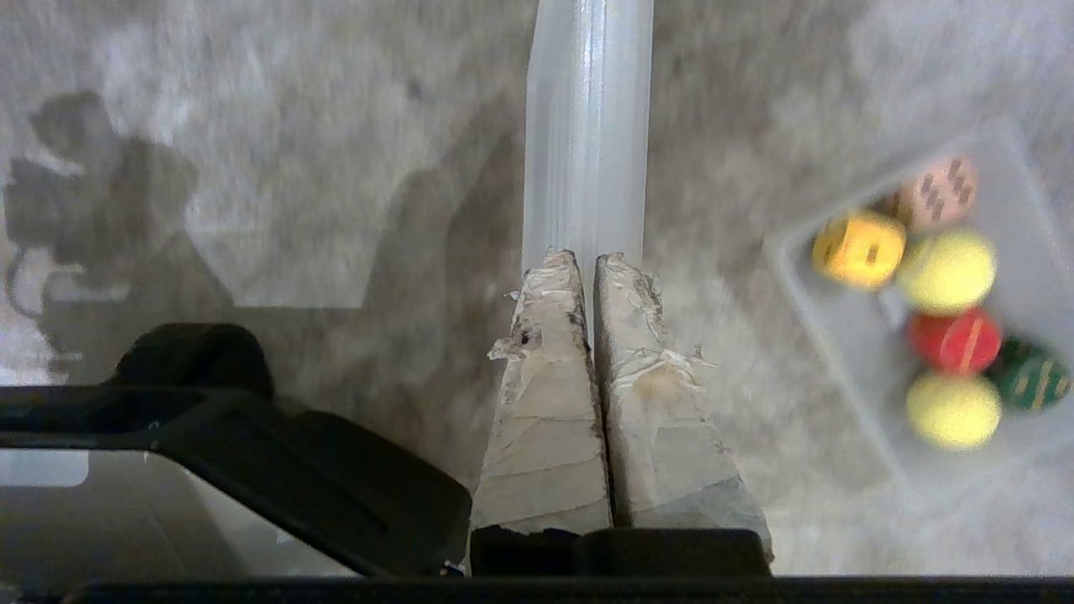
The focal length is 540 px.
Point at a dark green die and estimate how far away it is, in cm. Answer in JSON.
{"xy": [1031, 380], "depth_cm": 44.5}
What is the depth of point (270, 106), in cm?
46.6
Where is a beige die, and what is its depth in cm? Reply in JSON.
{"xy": [939, 192], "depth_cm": 40.1}
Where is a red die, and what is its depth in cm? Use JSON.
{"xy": [956, 341], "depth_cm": 44.2}
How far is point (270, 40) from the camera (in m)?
0.453
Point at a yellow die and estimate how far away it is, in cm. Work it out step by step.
Position in the image: (858, 247)
Opposite edges: (846, 285), (870, 211)
Size in the image = sqrt((870 - 846)^2 + (285 - 211)^2) = 78 px
Physical size ≈ 6.0 cm
Distance from the camera = focal length * physical size / size in the image = 540 * 6.0 / 78 = 41.5 cm
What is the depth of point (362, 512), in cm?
34.4
